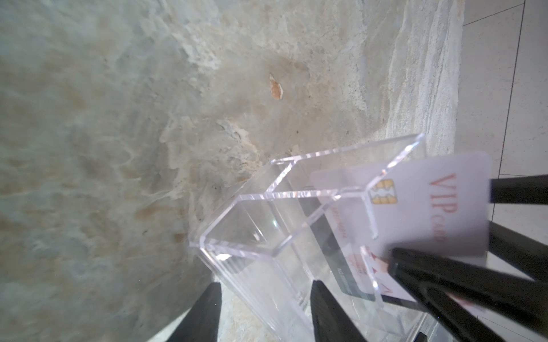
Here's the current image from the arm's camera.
From the camera's point of view, which is nearer: the spot at pixel [357, 122] or the spot at pixel [128, 260]?
(A) the spot at pixel [357, 122]
(B) the spot at pixel [128, 260]
B
So how far away from us is the spot at pixel [180, 181] in this picture?
(A) 130 millimeters
(B) 86 millimeters
B
Could you work out the distance between the spot at pixel [357, 122] and the spot at pixel [213, 28]?
(A) 126 millimeters
(B) 88 millimeters
A
